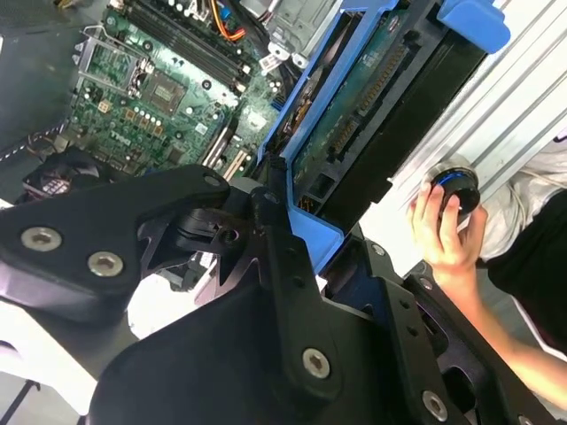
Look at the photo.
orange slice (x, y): not in view
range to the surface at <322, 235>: 12 cm
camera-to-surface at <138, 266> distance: 7 cm
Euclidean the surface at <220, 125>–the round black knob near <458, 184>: 31 cm
